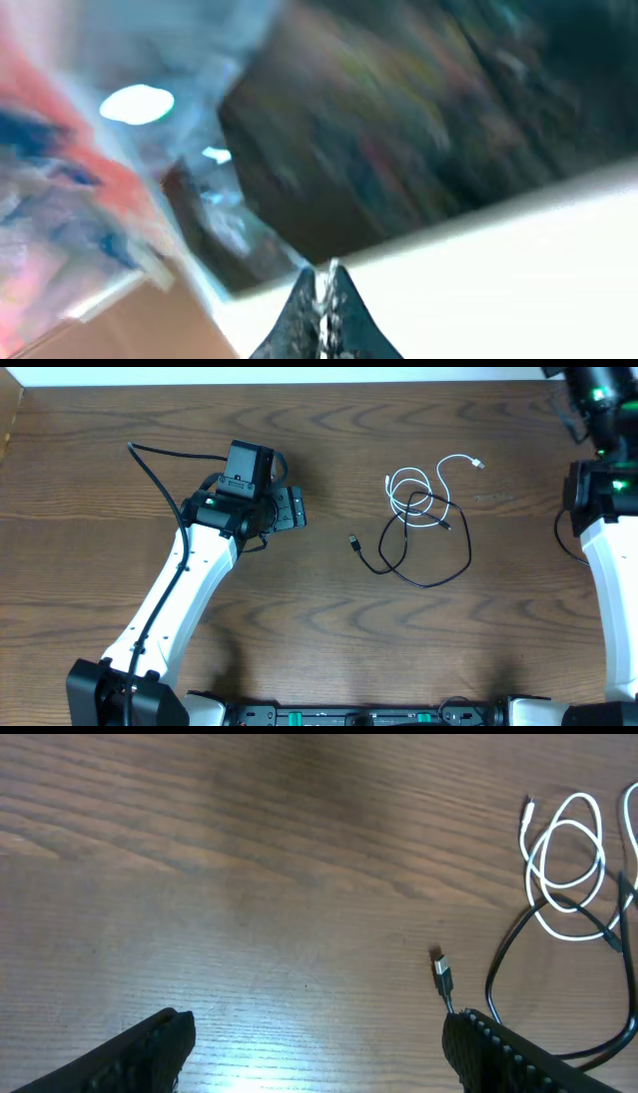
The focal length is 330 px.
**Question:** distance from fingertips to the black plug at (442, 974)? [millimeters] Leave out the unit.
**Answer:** 208

